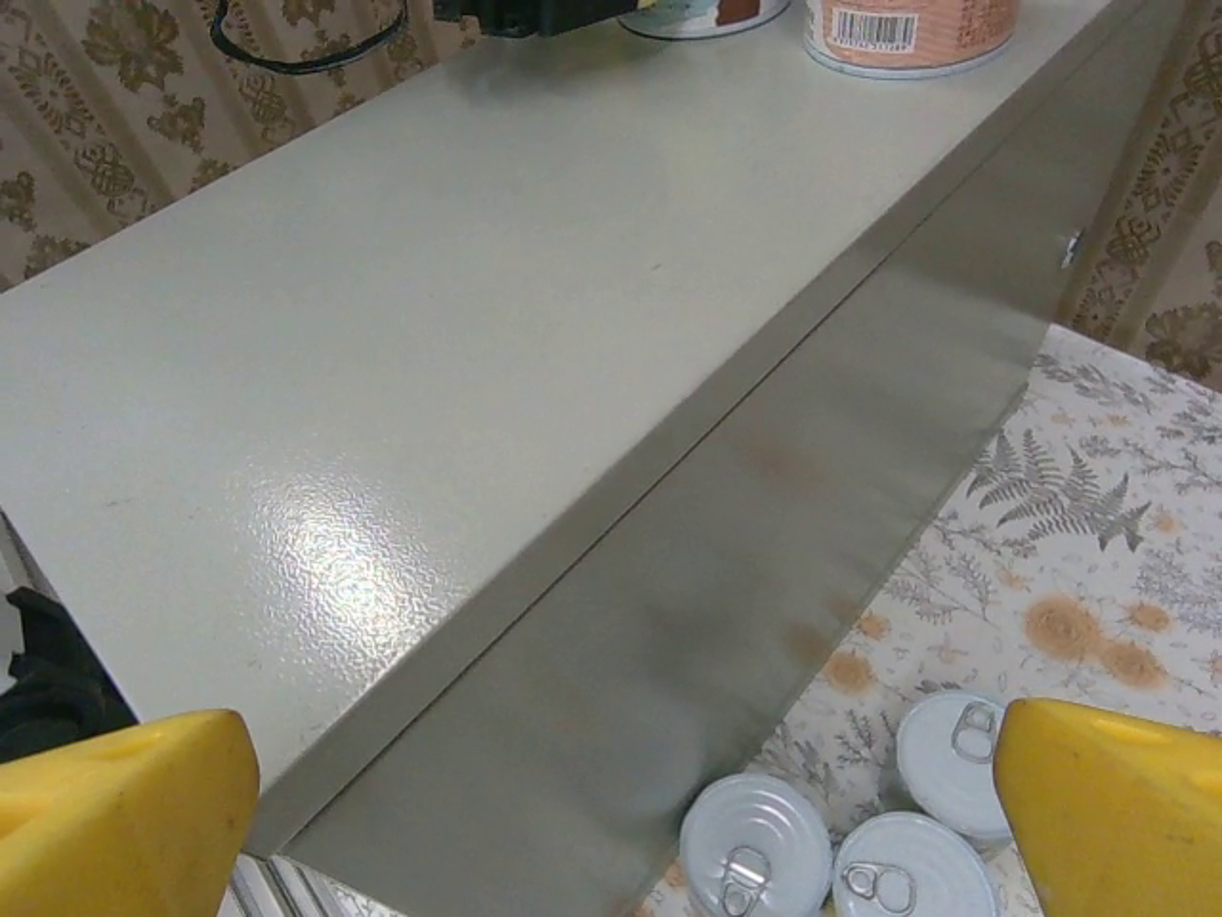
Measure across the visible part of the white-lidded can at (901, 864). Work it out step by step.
Physical size ~ 6.9 cm
Endpoints: (835, 864), (984, 864)
Size in the image = 984 - 835 = 149 px
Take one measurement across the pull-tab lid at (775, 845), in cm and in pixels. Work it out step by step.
Physical size ~ 7.3 cm
Endpoints: (680, 845), (829, 845)
Size in the image = 829 - 680 = 149 px
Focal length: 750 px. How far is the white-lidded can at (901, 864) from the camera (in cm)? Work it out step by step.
Depth = focal length * physical size / size in the image = 750 * 6.9 / 149 = 34.7 cm
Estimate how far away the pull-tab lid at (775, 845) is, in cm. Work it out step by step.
Depth = focal length * physical size / size in the image = 750 * 7.3 / 149 = 36.7 cm
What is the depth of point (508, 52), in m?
0.311
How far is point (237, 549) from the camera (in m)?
0.160
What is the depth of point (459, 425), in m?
0.176
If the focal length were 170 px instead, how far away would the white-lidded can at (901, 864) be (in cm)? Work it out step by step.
Depth = focal length * physical size / size in the image = 170 * 6.9 / 149 = 7.9 cm
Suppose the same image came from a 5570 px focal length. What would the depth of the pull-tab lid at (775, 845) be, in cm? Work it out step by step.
Depth = focal length * physical size / size in the image = 5570 * 7.3 / 149 = 272.9 cm
